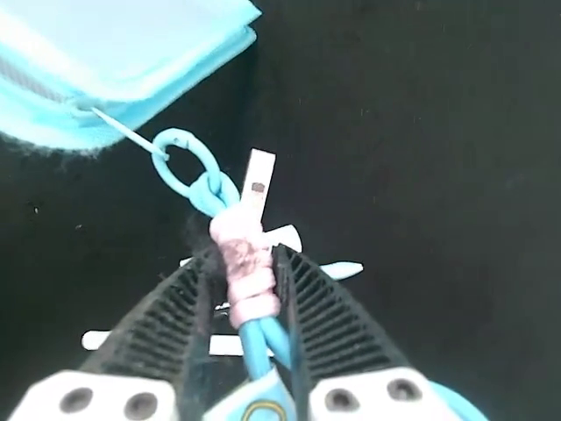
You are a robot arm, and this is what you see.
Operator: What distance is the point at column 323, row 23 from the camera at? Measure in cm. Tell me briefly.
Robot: Roughly 31.2 centimetres from the viewpoint.
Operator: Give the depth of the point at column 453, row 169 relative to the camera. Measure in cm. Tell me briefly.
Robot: Looks like 33.1 centimetres.
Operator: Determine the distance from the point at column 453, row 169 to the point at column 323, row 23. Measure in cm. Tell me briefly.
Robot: Just about 15.9 centimetres.
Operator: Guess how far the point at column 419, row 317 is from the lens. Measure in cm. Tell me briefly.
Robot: Roughly 31.8 centimetres.
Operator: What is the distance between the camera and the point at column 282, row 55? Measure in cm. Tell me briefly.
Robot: About 30.3 centimetres.
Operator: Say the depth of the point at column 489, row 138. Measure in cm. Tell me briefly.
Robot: Around 34.1 centimetres.
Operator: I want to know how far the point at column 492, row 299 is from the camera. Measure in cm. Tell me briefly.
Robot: Looks like 33.3 centimetres.
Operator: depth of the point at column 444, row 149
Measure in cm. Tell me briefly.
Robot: Estimated at 33.1 centimetres.
